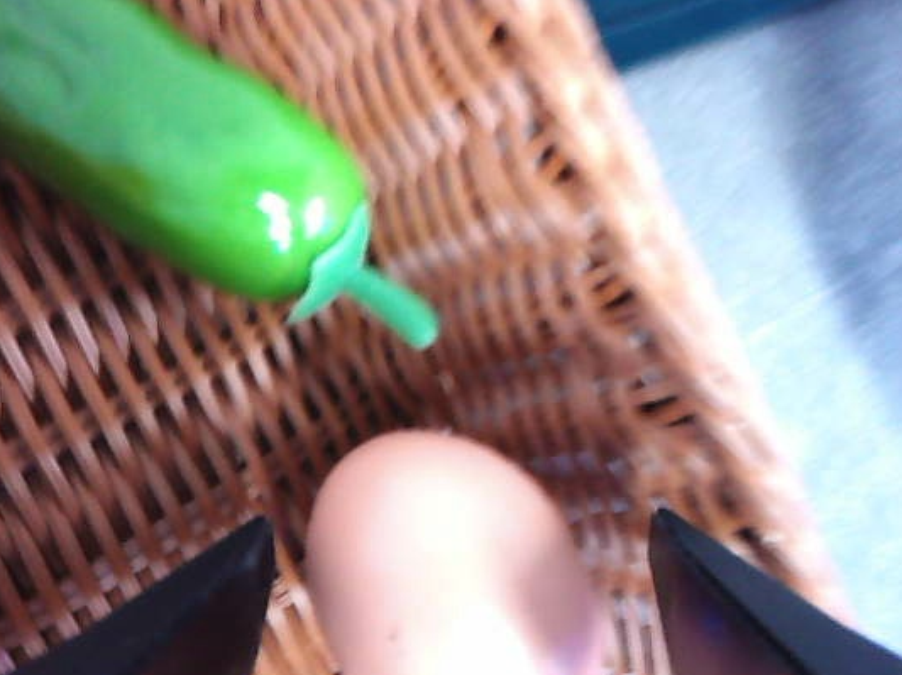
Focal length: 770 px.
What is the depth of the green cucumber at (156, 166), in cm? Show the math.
True size ≈ 3.0 cm
Edges: (115, 230), (224, 61)
Apparent size = sqrt((224 - 115)^2 + (230 - 61)^2) = 201 px
Depth = focal length * true size / apparent size = 770 * 3.0 / 201 = 11.5 cm
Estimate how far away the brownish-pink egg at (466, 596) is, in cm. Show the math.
True size ≈ 4.0 cm
Edges: (343, 667), (569, 538)
Apparent size = sqrt((569 - 343)^2 + (667 - 538)^2) = 260 px
Depth = focal length * true size / apparent size = 770 * 4.0 / 260 = 11.8 cm
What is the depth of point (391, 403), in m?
0.15
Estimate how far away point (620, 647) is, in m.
0.15
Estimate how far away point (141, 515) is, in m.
0.13
